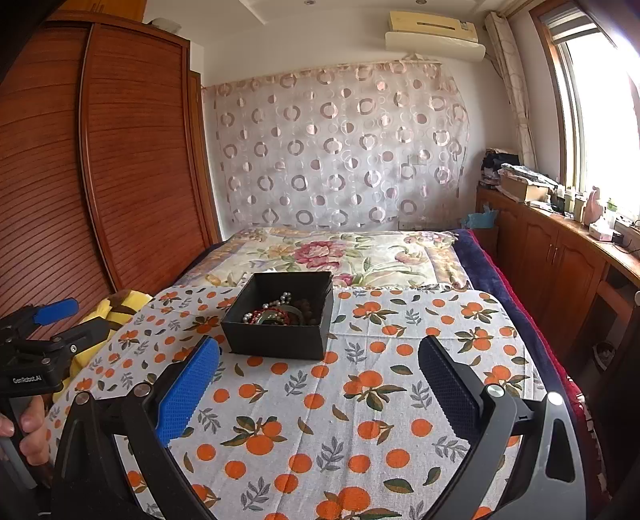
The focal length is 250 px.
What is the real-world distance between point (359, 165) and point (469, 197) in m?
1.030

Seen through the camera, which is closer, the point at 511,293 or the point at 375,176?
the point at 511,293

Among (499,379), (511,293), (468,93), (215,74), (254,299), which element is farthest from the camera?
(215,74)

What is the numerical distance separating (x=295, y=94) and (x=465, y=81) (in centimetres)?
152.0

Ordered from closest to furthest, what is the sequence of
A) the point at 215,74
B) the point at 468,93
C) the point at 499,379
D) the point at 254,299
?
1. the point at 499,379
2. the point at 254,299
3. the point at 468,93
4. the point at 215,74

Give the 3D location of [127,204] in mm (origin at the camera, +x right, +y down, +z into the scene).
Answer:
(-811, -278, 782)

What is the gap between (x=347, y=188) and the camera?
6.732 ft

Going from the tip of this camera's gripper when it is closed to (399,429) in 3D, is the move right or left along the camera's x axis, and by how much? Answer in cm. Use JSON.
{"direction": "right", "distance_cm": 7.6}

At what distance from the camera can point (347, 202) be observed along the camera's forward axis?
2.105 m

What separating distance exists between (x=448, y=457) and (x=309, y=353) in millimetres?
198

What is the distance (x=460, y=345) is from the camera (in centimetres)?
27.4

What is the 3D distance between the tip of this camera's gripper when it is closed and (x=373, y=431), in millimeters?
145

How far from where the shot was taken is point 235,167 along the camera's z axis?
2104 mm

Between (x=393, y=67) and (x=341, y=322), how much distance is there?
2171 millimetres

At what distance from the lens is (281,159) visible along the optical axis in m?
2.017

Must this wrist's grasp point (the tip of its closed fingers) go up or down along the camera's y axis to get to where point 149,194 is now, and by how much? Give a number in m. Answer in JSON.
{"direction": "up", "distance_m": 0.387}

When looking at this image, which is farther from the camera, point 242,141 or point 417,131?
point 242,141

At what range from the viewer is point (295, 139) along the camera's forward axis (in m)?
1.914

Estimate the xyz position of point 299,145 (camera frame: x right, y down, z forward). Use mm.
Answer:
(-171, -1074, 1936)

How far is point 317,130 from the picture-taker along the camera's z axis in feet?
6.083

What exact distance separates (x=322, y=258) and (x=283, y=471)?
106.4 cm

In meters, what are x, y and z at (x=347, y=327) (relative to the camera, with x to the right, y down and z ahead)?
(0.041, 0.081, 0.339)

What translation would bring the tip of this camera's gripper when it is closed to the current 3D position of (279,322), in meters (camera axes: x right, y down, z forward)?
(-0.057, 0.037, 0.208)

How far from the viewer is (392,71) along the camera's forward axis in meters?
1.487

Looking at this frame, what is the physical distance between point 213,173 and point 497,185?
2568 mm

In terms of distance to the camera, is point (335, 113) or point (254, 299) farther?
point (335, 113)

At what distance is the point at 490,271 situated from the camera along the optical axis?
0.909 m
